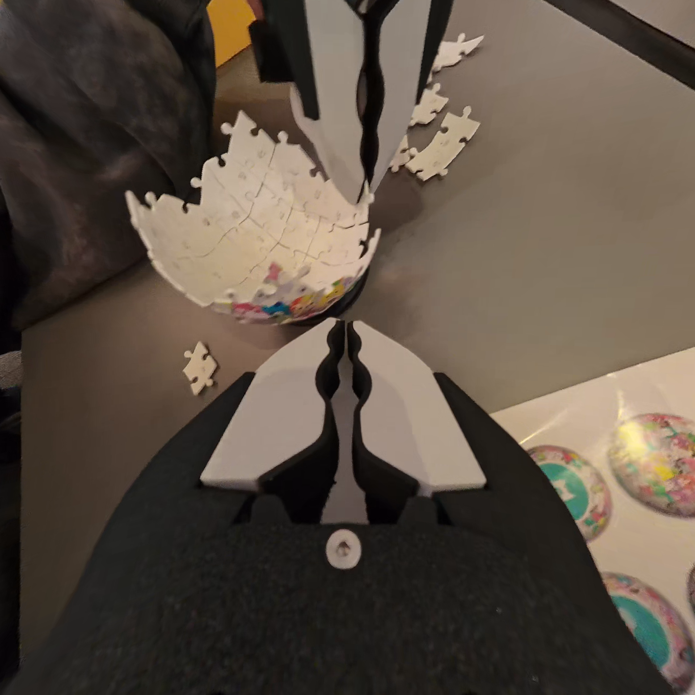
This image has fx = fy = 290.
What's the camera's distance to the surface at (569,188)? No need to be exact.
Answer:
Around 7 inches
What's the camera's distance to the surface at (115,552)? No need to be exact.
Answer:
Around 2 inches
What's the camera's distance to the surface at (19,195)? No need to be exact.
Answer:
Around 9 inches
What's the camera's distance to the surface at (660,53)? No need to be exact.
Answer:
Around 8 inches
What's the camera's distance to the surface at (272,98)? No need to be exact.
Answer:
Around 12 inches
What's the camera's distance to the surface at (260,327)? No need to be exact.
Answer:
Around 9 inches
